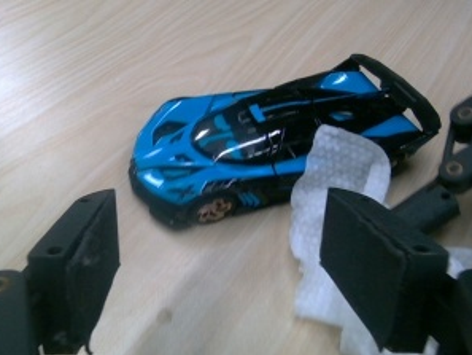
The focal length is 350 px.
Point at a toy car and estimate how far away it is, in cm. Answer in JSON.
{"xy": [223, 144], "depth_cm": 16.5}
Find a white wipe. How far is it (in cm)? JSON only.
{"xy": [347, 161], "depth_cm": 15.5}
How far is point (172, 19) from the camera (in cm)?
28.4
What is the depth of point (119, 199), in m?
0.174
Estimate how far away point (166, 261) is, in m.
0.154
